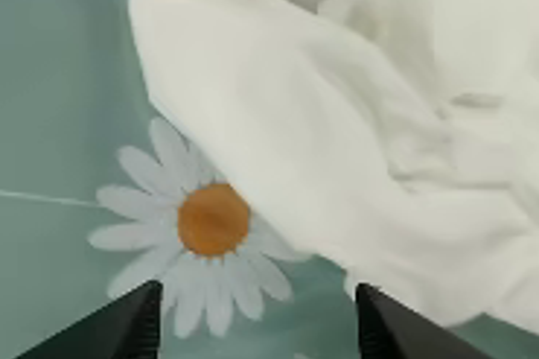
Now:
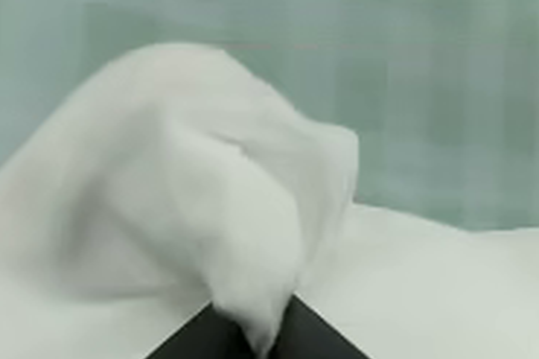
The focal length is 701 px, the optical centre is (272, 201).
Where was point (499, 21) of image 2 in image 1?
out of view
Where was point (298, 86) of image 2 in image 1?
out of view
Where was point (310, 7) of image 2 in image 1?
out of view
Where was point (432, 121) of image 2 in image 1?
out of view
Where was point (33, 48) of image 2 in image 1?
out of view
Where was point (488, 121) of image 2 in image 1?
out of view
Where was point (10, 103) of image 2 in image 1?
out of view
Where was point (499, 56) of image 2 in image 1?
out of view
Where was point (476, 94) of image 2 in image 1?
out of view
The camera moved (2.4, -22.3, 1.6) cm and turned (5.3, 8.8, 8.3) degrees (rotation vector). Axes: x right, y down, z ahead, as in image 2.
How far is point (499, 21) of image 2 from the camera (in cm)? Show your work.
In image 1: out of view, so can't triangulate
Estimated depth ≈ 49.9 cm
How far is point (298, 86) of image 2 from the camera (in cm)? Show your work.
In image 1: out of view, so can't triangulate
Estimated depth ≈ 40.1 cm
